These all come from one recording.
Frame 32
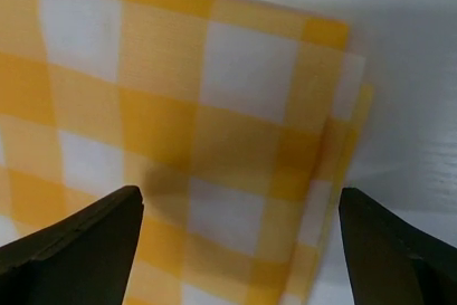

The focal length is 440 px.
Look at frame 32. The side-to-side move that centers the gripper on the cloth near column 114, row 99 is 41mm left.
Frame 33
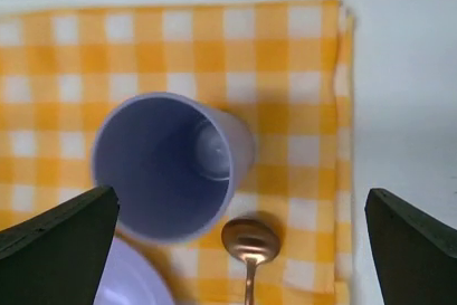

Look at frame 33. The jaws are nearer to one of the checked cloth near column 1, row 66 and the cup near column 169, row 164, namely the cup.
